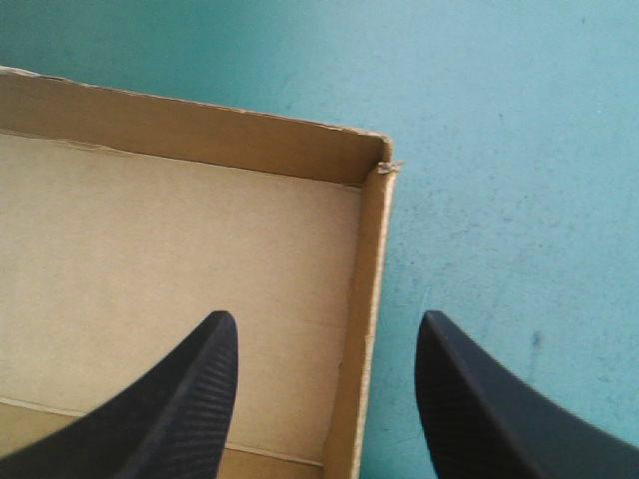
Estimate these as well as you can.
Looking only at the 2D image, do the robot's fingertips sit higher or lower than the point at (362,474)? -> Higher.
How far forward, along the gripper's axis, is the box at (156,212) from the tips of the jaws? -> Approximately 199 millimeters.
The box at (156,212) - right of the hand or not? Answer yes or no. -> no
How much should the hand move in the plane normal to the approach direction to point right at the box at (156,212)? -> Left 108 millimeters; down 38 millimeters.
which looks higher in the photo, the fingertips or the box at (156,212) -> The box at (156,212).
